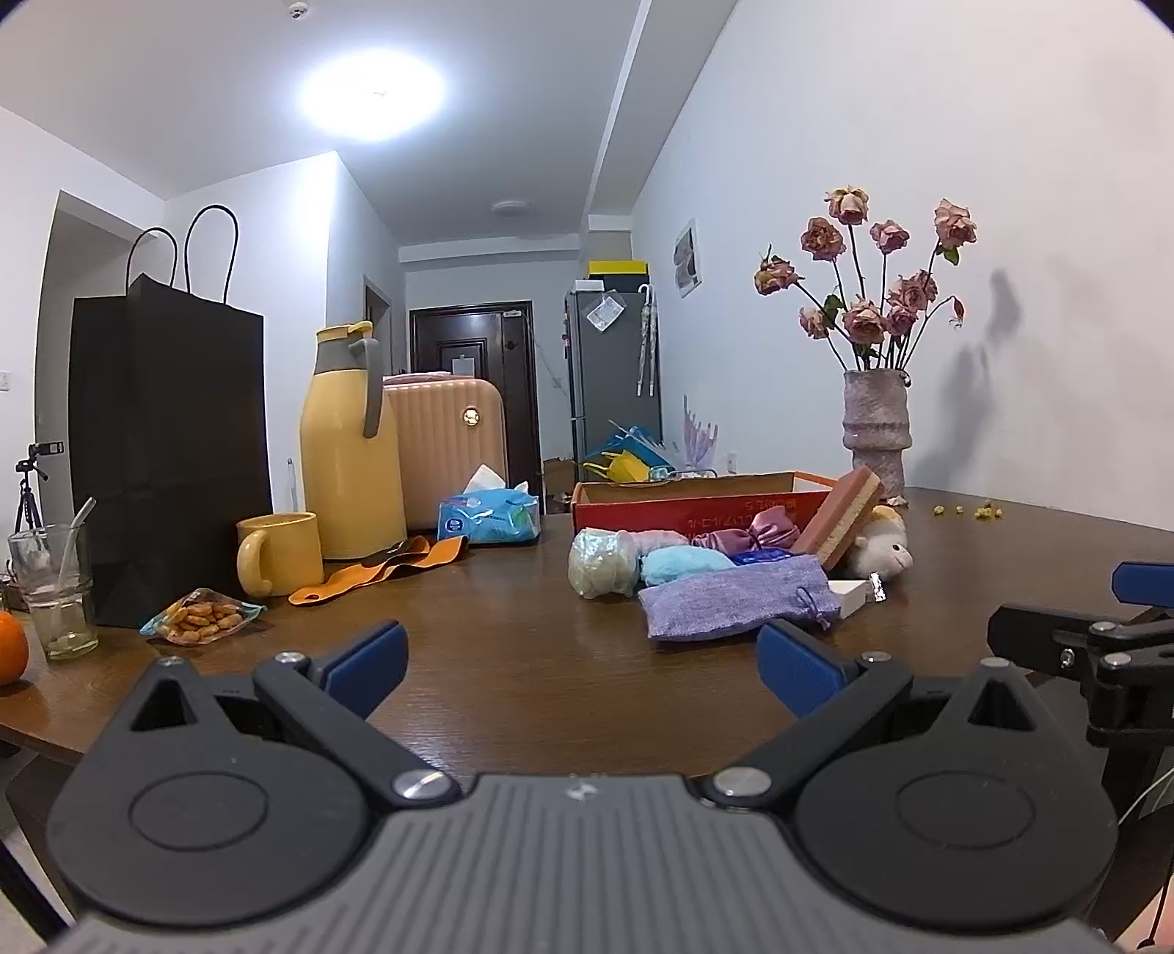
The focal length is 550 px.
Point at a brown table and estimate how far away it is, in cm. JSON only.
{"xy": [514, 646], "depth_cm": 36.9}
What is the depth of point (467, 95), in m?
2.265
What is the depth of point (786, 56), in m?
1.225
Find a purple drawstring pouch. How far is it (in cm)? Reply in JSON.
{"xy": [734, 606], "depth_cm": 35.5}
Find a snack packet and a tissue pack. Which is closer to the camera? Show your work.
Snack packet: pixel (200, 621), depth ≈ 36.7 cm
Tissue pack: pixel (489, 514), depth ≈ 70.7 cm
Compare the depths: 36.7 < 70.7
Closer: snack packet
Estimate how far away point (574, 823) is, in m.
0.052
